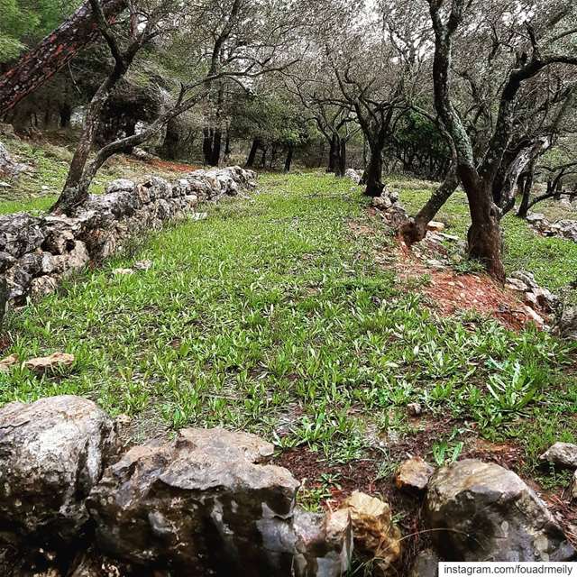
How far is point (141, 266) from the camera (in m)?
7.043
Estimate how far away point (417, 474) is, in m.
2.510
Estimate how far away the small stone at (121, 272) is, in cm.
657.8
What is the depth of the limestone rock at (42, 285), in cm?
567.6
